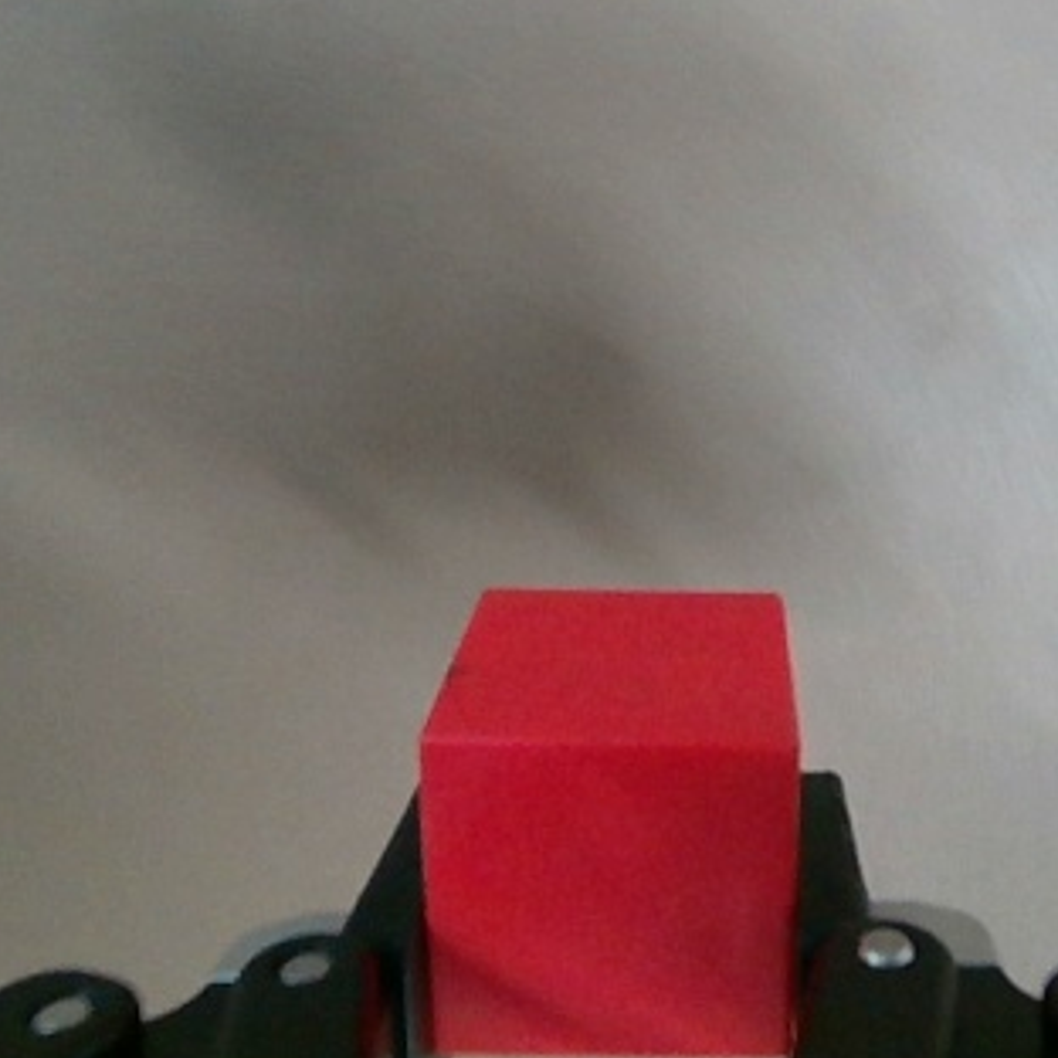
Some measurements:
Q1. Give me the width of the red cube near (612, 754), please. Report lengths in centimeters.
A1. About 4 centimeters across.

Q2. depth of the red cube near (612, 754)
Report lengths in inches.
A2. 5 inches or so.

